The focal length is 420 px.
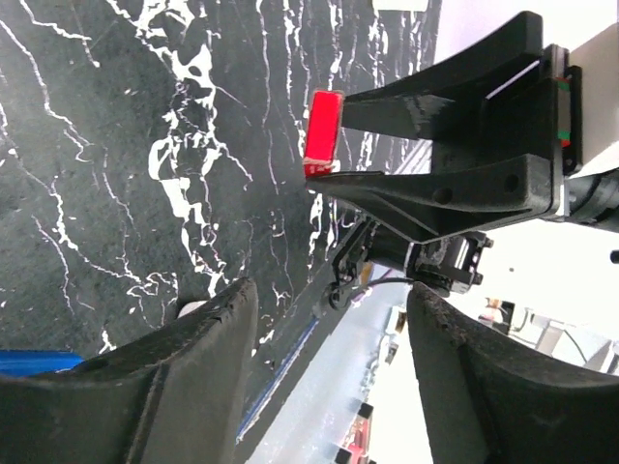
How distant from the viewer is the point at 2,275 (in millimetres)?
166

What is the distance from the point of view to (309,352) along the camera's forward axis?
1.615 ft

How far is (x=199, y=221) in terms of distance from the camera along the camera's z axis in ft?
0.848

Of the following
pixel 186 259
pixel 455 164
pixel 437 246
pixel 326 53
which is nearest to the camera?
pixel 455 164

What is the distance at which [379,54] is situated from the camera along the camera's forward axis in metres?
0.435

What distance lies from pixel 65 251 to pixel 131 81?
8.0 centimetres

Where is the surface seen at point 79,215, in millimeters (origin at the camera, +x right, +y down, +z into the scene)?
(-99, -7, 187)

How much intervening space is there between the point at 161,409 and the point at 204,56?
0.201 m

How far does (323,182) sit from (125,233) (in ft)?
0.337

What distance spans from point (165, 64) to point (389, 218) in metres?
0.142

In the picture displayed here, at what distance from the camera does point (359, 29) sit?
37.5 cm

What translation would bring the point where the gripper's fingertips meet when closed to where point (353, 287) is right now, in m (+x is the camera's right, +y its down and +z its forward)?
(0.051, 0.053, 0.394)

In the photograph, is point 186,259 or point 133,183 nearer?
point 133,183

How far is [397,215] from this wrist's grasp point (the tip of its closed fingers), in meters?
0.107

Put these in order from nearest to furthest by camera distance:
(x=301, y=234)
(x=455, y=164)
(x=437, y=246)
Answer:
1. (x=455, y=164)
2. (x=301, y=234)
3. (x=437, y=246)

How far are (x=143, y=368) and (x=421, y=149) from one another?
69.4 cm

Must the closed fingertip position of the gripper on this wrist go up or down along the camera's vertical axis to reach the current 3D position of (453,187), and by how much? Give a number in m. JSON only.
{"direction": "up", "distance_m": 0.040}

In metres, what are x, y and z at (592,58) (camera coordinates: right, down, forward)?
(0.121, -0.074, 0.169)

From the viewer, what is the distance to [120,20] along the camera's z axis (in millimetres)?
178

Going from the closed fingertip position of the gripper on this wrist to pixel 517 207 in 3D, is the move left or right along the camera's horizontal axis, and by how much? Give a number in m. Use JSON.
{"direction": "right", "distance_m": 0.076}

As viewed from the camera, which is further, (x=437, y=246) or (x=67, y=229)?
(x=437, y=246)

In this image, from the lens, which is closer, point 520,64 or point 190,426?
point 190,426

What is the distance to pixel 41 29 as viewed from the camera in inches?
6.07

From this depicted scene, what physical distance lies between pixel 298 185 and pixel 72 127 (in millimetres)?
202

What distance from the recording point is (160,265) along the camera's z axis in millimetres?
238

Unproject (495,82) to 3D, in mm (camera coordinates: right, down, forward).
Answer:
(89, -71, 193)

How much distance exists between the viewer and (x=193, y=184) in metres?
0.245
